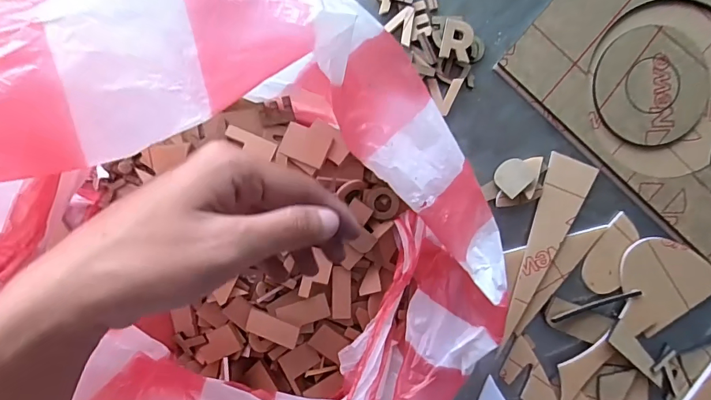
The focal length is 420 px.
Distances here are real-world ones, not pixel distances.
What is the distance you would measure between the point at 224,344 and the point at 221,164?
19.6 cm

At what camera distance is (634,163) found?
34.9 cm

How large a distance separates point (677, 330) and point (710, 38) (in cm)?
24.9

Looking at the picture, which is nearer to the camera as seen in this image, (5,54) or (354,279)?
(5,54)

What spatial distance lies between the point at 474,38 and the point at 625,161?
164 mm

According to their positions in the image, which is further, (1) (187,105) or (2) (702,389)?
(2) (702,389)

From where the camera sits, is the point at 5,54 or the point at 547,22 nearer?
the point at 5,54

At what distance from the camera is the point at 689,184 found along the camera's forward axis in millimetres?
347

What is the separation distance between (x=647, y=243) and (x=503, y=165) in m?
0.14

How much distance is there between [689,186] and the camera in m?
0.35

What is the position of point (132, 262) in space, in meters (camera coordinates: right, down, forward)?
(-0.082, 0.023, 0.155)

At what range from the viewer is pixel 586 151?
34.6 centimetres

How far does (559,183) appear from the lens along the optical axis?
0.35m

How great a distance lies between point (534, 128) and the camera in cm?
34.9

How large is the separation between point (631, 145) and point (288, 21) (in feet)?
1.03

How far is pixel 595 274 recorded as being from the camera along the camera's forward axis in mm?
354

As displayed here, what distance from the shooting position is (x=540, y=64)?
1.121 feet

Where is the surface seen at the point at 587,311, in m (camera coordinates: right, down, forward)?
(0.197, 0.095, 0.349)

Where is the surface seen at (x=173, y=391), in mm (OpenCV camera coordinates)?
(-111, 118, 257)

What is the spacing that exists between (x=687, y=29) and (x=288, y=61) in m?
0.35

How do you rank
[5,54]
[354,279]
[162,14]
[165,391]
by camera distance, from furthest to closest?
[354,279]
[165,391]
[162,14]
[5,54]

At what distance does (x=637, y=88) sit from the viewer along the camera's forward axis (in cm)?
34.4

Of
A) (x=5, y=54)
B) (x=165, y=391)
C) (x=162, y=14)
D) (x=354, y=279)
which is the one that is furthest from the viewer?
(x=354, y=279)
